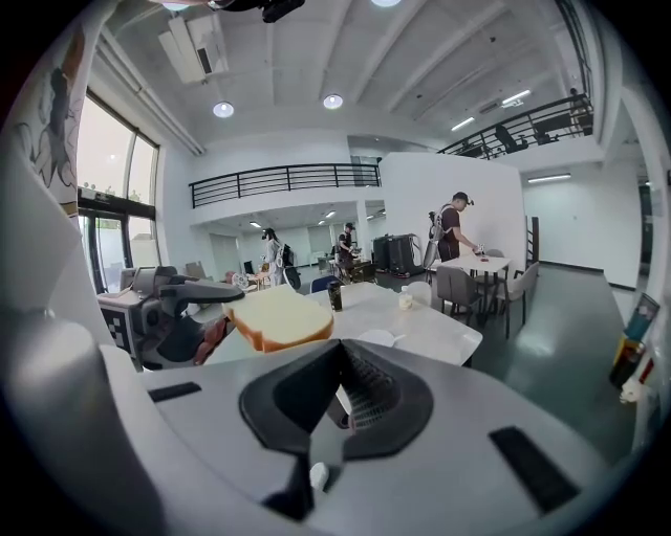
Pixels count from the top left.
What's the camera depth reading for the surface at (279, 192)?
4.14 m.

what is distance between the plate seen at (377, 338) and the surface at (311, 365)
0.62 m.

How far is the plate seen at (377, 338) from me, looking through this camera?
0.61 m.

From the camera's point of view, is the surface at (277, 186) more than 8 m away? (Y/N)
N.

